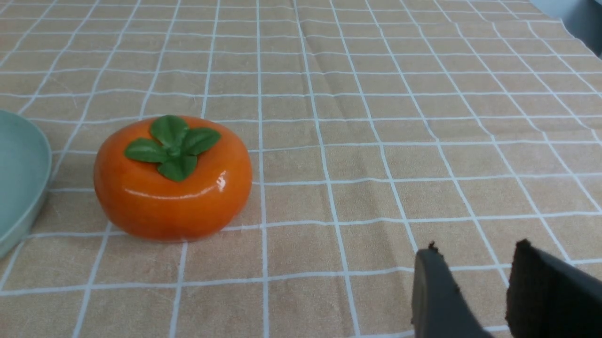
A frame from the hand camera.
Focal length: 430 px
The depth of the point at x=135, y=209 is 8.9 inches.
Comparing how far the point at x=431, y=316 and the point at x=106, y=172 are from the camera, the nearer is the point at x=431, y=316.
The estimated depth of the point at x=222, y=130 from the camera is 10.3 inches.
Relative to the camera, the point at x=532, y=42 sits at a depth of 19.7 inches.
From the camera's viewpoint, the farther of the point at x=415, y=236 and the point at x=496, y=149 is the point at x=496, y=149.
